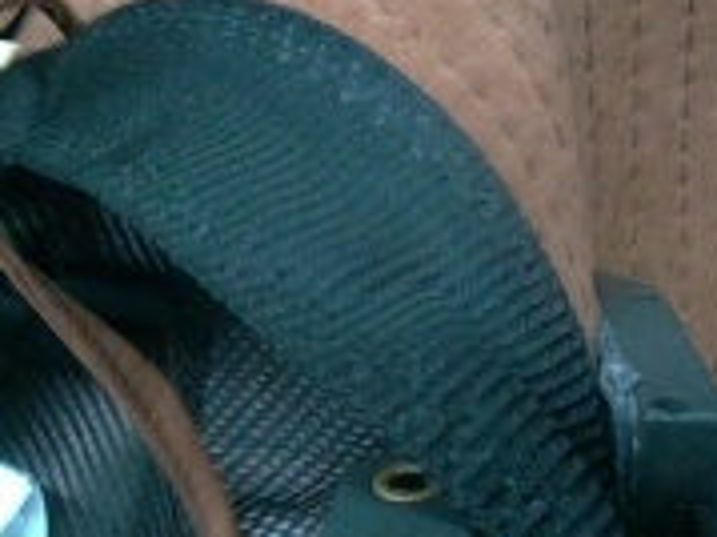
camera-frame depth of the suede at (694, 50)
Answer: 119 millimetres
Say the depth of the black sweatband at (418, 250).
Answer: 73 millimetres
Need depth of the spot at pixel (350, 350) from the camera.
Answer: 69 millimetres
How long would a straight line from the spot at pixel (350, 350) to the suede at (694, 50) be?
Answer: 79 millimetres
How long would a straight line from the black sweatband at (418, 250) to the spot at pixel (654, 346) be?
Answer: 30 millimetres
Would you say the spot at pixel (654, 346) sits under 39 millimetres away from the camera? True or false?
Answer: False
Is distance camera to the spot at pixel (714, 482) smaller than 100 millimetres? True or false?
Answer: True
